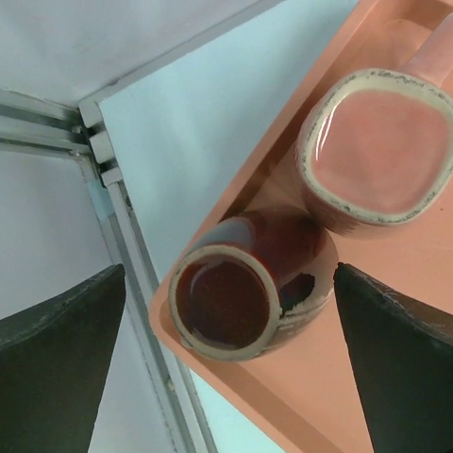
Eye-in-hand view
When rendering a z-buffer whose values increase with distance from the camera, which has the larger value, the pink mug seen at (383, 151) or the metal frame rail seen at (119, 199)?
the metal frame rail
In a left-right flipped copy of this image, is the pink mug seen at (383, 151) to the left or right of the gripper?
left
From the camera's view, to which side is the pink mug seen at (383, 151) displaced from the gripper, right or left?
right
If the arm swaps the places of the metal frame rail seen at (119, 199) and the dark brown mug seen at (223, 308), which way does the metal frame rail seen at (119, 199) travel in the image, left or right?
right
